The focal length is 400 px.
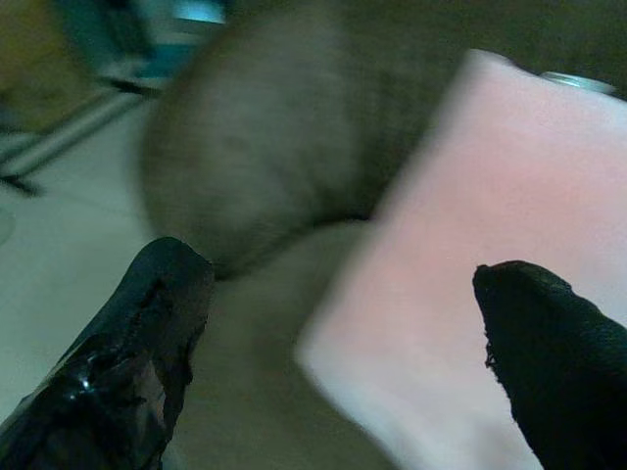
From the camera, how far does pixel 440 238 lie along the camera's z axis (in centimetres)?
31.2

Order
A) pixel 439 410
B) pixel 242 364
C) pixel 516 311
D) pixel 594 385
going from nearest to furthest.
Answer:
pixel 594 385 < pixel 516 311 < pixel 439 410 < pixel 242 364

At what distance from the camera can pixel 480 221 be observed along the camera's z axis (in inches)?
11.72

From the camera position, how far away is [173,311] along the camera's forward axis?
0.074 metres

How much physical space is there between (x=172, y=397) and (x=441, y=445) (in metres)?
0.288

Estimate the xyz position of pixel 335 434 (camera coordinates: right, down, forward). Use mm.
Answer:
(21, 203, 400)

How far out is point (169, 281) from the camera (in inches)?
3.02

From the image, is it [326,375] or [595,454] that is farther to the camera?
[326,375]

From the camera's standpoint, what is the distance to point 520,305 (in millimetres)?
85

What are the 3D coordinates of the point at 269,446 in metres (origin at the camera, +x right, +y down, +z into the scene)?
(-0.045, 0.217, 0.401)

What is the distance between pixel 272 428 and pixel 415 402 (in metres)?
0.173

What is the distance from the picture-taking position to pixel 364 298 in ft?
1.125

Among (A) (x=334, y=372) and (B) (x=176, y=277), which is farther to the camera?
(A) (x=334, y=372)

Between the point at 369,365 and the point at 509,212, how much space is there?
0.164 meters

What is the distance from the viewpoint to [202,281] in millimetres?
93

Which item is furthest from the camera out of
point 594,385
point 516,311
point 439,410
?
point 439,410

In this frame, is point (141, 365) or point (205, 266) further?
point (205, 266)

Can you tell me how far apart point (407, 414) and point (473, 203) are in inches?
6.85

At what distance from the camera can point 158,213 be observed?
46.9 cm

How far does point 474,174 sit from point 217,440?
0.361 m

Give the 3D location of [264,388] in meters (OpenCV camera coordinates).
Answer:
(-0.056, 0.172, 0.439)

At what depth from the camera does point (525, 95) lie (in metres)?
0.298

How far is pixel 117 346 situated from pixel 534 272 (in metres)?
0.082
